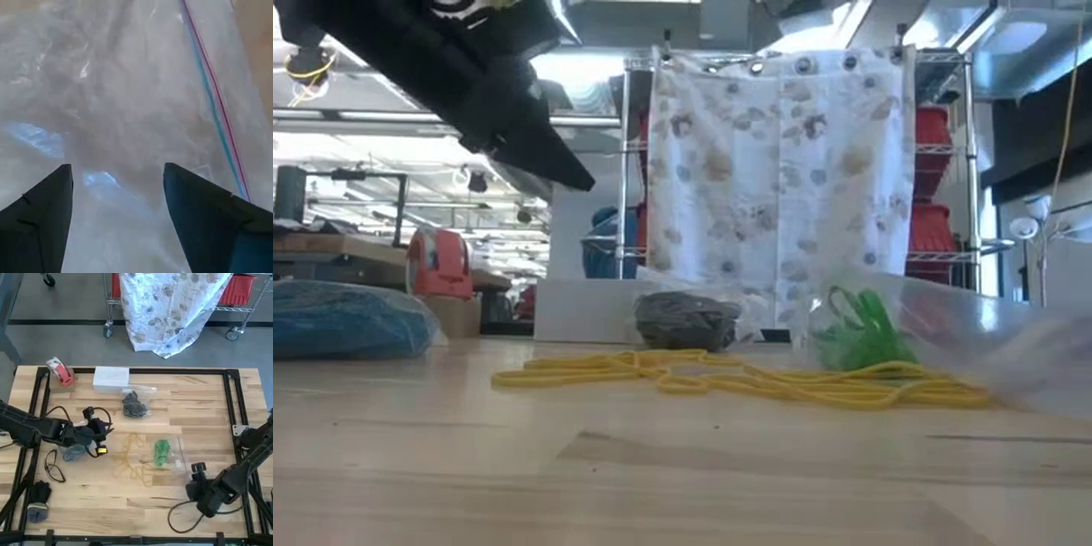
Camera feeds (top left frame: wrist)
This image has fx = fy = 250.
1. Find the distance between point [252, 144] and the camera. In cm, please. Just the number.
14.9
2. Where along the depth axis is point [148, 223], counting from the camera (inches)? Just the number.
5.7
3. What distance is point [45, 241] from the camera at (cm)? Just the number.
6.1
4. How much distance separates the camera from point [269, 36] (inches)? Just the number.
5.7
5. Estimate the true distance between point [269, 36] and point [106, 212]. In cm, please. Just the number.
13.1
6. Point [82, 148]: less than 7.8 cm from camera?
No.
